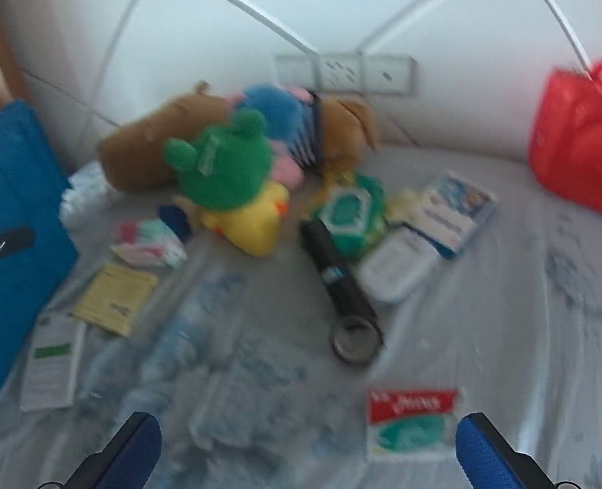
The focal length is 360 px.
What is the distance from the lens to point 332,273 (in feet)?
1.375

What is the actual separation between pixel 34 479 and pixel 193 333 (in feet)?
0.986

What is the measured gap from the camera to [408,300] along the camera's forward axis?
0.426m

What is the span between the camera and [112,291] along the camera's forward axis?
470 mm

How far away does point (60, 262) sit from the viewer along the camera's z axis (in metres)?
0.487

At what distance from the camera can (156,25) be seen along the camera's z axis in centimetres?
58.8

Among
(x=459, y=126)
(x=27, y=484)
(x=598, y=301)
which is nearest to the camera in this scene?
(x=27, y=484)

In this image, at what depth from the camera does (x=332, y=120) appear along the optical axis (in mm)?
559

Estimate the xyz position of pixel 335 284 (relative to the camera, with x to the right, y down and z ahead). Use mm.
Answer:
(40, 46, 413)

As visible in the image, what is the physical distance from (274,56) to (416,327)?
551mm

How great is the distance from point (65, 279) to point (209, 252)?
264mm

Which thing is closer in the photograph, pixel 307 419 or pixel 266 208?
pixel 307 419

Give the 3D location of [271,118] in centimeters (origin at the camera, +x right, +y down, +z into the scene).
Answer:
(-4.0, -17.5, 47.1)

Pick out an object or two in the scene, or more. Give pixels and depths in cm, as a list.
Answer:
- tabletop [520, 321]: 38.8 cm

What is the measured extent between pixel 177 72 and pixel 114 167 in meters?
0.245

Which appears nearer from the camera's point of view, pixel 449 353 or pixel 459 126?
pixel 449 353

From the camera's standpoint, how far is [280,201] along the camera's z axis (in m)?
0.513

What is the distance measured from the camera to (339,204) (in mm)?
539
